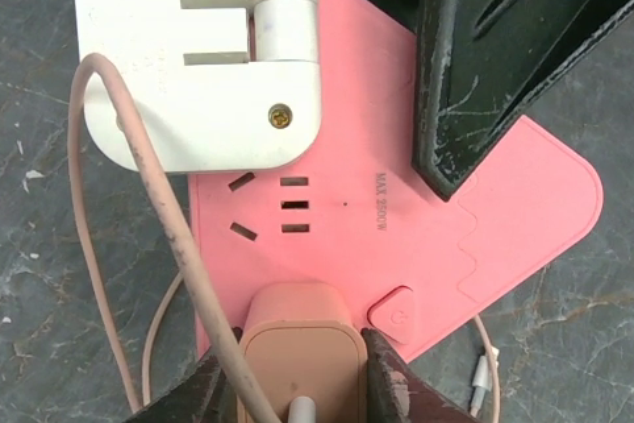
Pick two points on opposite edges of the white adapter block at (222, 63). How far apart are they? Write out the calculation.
Physical size ≈ 4.6 cm
Opposite edges: (113, 63), (317, 63)
Size in pixels = 317 - 113 = 204 px
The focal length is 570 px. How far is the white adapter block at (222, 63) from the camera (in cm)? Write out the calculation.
Depth = focal length · physical size / size in pixels = 570 · 4.6 / 204 = 12.9 cm
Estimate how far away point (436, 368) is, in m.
0.261
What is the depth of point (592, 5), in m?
0.135
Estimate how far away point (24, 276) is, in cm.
25.8
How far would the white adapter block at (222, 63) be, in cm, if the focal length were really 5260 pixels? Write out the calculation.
Depth = focal length · physical size / size in pixels = 5260 · 4.6 / 204 = 118.6 cm
